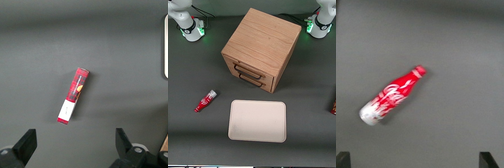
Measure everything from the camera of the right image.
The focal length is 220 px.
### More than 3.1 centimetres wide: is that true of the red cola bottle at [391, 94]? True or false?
true

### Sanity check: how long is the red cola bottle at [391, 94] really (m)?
0.196 metres

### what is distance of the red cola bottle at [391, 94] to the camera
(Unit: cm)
52.5 centimetres

